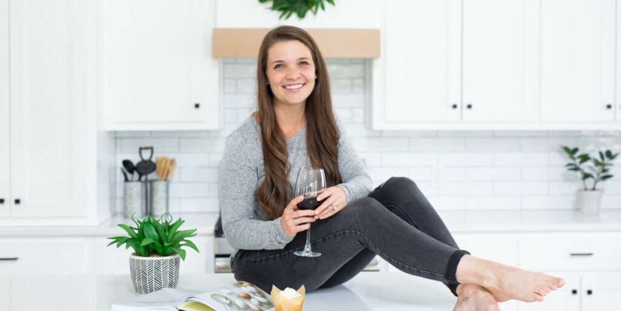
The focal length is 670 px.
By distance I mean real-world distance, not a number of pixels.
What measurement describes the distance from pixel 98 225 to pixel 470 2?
2.33 meters

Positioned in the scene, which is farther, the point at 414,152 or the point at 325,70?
the point at 414,152

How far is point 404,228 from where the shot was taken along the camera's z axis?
2.04 meters

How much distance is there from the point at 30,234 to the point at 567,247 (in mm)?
2787

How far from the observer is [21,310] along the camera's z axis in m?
1.95

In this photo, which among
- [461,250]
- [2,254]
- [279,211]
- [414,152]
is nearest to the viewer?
[461,250]

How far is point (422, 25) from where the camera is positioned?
370 centimetres

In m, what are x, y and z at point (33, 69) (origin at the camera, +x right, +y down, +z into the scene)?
(-1.40, -0.44, 3.40)

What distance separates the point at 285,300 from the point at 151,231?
2.00 ft

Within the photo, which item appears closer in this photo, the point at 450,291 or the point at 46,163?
the point at 450,291

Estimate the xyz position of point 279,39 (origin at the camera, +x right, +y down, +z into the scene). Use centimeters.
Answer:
(-12, -43, 249)

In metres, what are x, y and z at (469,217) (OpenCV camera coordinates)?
(0.92, 0.35, 3.85)

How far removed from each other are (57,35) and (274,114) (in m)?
1.51

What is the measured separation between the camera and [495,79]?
12.2 ft

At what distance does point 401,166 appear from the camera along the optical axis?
4125 millimetres

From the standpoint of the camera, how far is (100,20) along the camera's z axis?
354cm

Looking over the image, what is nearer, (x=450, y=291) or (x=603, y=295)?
(x=450, y=291)

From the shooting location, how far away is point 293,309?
1718 millimetres

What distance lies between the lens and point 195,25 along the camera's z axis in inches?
142

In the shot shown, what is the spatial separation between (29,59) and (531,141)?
115 inches

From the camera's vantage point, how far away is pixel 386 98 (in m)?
3.71

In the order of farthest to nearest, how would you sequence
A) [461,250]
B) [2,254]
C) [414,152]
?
[414,152] > [2,254] > [461,250]

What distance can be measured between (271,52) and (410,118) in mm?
1415
